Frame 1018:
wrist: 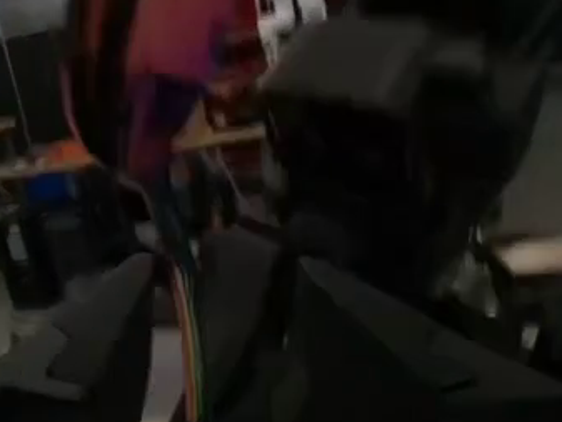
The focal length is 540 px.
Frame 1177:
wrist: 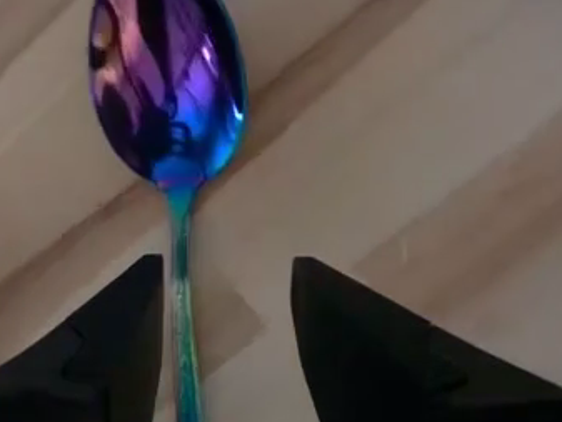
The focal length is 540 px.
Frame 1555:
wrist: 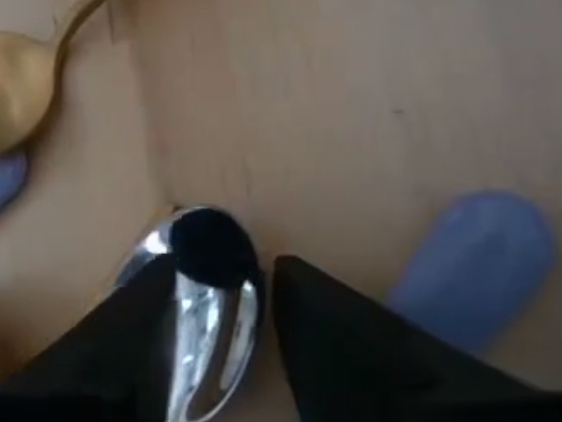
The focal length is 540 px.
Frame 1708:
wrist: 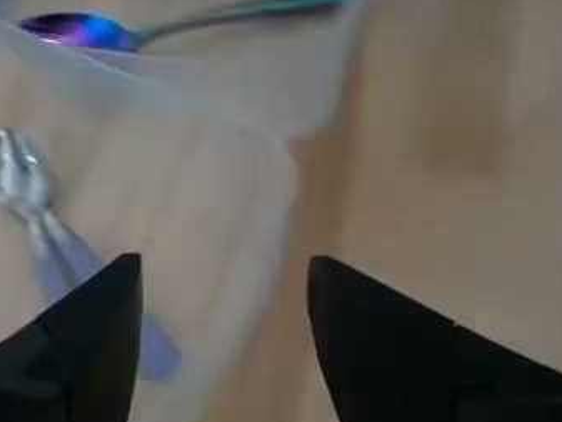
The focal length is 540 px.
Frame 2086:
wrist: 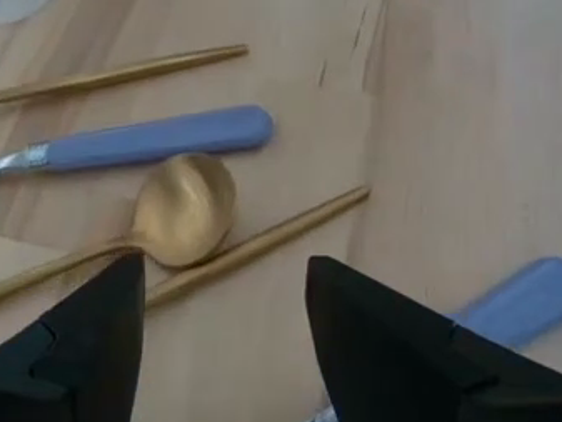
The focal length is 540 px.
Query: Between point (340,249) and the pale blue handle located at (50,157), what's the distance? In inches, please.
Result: Around 4.4 inches
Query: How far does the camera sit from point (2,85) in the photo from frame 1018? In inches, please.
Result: Around 170.4 inches
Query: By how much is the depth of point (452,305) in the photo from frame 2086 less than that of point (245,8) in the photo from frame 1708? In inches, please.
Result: 5.6 inches
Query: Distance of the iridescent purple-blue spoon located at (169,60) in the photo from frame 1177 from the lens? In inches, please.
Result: Around 5.3 inches
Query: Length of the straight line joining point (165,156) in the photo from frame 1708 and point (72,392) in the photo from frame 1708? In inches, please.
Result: Around 9.4 inches
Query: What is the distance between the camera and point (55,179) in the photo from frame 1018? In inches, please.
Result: Around 116.6 inches
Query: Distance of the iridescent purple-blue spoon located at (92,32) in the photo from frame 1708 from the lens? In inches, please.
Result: Around 11.9 inches
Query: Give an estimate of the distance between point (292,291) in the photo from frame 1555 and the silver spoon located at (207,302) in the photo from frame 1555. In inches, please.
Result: Around 0.6 inches
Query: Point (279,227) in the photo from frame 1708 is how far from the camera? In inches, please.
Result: Around 10.5 inches
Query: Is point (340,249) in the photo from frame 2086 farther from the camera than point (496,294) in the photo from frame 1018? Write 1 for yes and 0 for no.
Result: 0
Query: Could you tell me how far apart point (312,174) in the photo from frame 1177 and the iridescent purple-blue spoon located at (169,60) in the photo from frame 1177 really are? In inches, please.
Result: Around 2.1 inches
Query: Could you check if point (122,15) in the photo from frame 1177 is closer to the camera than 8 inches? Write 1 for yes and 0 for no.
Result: 1
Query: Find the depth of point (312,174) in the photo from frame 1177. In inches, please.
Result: Around 6.3 inches
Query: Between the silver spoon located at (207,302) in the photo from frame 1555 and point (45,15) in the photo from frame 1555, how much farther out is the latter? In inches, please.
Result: Around 1.4 inches
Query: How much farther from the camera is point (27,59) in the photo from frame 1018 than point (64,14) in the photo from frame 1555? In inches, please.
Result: 166.2 inches
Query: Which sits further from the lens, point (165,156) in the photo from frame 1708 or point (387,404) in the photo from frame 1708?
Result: Point (165,156) in the photo from frame 1708
